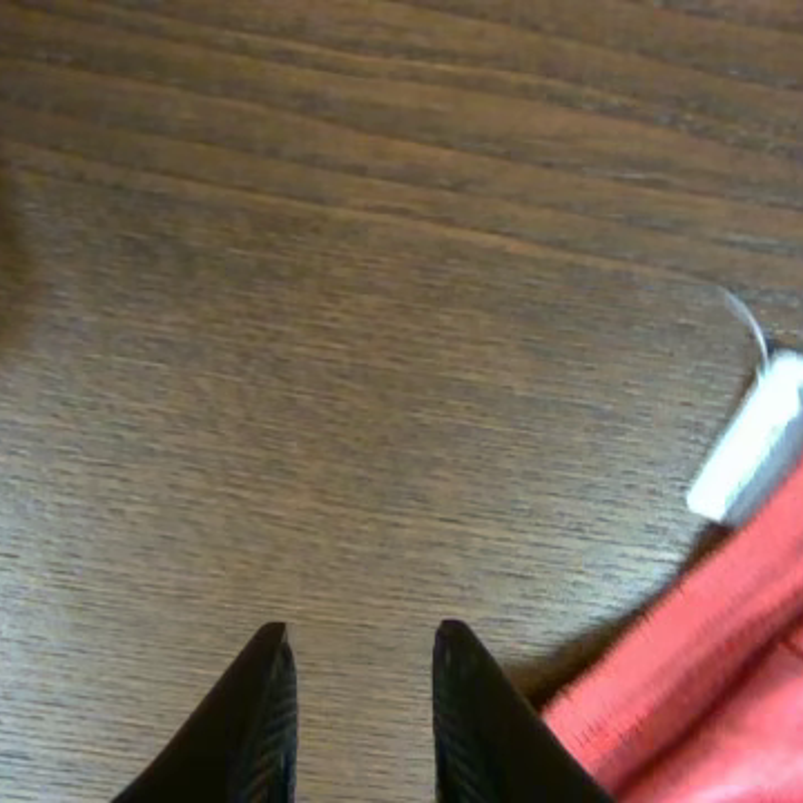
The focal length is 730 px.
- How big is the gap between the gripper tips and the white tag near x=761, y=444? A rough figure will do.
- roughly 8 centimetres
